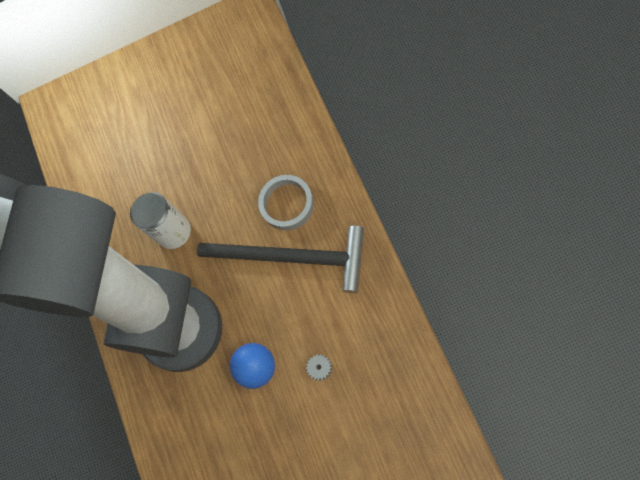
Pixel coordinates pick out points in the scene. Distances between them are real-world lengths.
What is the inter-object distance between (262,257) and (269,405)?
0.245 meters

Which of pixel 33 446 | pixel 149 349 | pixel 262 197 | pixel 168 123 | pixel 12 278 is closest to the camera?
pixel 12 278

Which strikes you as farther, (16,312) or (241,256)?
(16,312)

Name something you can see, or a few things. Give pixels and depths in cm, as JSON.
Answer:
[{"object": "gear", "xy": [322, 371], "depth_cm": 125.8}, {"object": "can", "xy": [160, 220], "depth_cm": 126.5}]

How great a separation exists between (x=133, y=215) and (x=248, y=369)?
0.313m

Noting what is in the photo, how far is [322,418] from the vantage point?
4.108ft

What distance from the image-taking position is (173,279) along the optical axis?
116.1cm

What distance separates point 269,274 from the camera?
4.384ft

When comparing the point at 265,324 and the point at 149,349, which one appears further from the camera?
the point at 265,324

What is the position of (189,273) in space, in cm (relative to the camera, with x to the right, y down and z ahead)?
(-22.7, 5.8, 136.1)

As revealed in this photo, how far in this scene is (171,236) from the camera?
1322mm

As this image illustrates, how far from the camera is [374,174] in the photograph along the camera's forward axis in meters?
2.104

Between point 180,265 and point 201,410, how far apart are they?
0.832ft

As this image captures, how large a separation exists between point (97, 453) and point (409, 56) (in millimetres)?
1353

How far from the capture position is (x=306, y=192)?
1342mm

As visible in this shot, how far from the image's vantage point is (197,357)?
1.279 metres

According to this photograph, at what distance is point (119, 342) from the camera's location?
112.4 centimetres

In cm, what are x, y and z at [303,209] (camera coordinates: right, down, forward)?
(-2.9, -5.3, 136.0)
